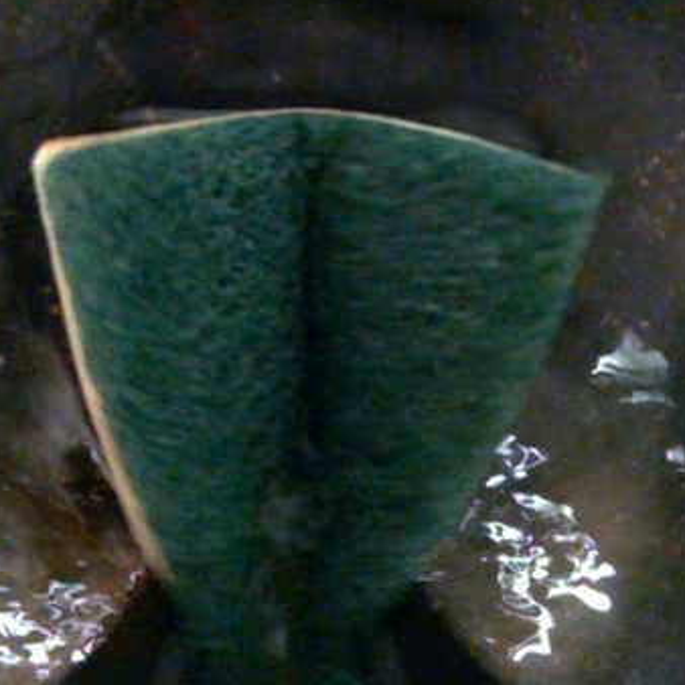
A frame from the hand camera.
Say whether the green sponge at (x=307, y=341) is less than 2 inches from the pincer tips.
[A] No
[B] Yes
B
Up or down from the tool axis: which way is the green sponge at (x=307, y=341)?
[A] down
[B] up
B
